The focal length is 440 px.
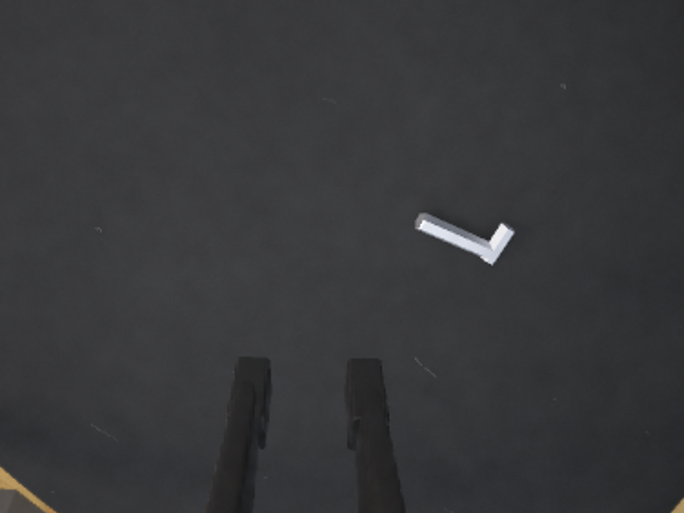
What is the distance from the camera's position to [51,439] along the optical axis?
247 mm

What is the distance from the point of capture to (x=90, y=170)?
155 mm

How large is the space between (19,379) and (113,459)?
92 millimetres

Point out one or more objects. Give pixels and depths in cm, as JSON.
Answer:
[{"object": "hex key", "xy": [466, 237], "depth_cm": 18.4}]

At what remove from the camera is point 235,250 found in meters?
0.182

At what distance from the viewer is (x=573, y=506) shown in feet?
1.310

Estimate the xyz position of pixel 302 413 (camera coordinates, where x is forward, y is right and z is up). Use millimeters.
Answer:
(243, -21, -92)

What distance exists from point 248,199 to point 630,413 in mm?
353

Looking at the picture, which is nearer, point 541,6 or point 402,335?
point 541,6

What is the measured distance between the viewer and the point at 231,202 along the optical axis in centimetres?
17.0

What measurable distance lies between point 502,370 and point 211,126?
0.675 feet

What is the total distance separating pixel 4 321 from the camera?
18.9cm

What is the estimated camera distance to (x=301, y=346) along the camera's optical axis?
21.4 cm

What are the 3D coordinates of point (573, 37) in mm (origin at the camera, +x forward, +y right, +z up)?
(148, 98, 88)

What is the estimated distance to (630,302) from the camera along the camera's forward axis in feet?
0.755

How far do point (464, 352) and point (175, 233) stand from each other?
160mm
